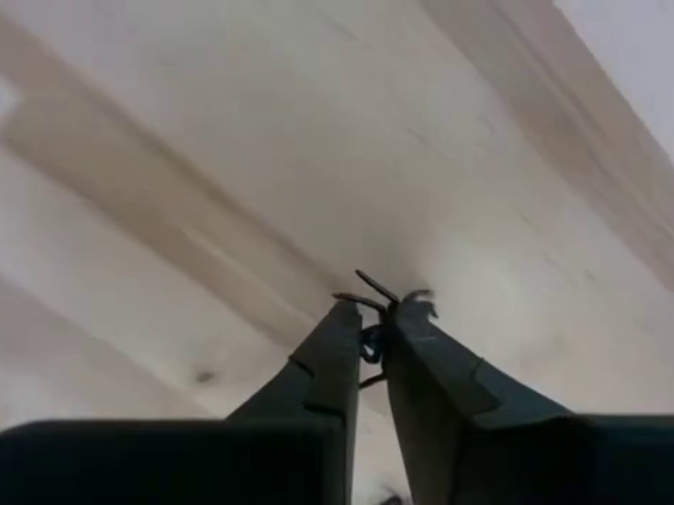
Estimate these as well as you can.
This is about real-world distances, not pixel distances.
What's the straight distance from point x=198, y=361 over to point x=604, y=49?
12.0 centimeters
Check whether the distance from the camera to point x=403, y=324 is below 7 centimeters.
no
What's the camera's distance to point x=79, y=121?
9.7 centimeters
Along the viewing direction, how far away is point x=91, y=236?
10.8 centimeters
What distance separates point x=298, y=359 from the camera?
7.5 centimeters
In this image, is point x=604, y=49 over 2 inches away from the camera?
yes
